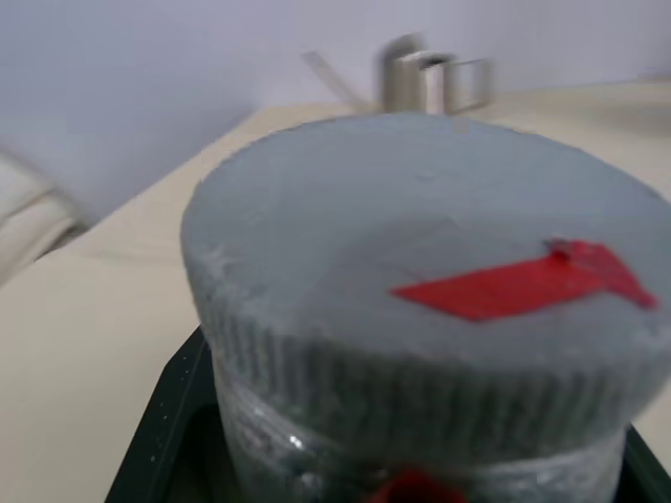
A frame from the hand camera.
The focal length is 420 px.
The distance from the camera to the spot at (x=64, y=177) is 32 inches.
From the lens, the spot at (x=630, y=361) is about 2 inches away.
In this image, the depth of the spot at (x=448, y=306) is roughly 2 inches.
The spot at (x=64, y=177) and the spot at (x=444, y=222) sit about 37 inches from each other.
The spot at (x=317, y=256) appears at a camera distance of 2 inches.
The distance separating the spot at (x=448, y=306) and the spot at (x=630, y=361) is roughly 1 inch.
